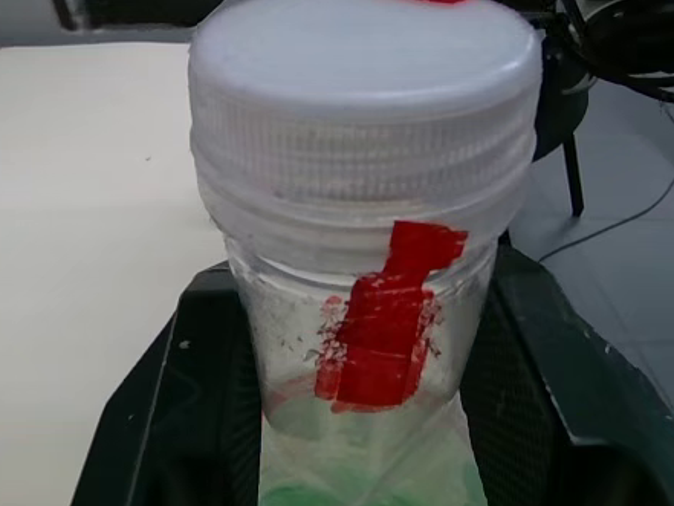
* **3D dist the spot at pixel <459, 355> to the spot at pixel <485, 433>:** 10 mm
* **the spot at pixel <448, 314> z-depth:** 65 mm
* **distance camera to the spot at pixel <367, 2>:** 66 mm
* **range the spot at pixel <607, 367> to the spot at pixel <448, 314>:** 16 mm
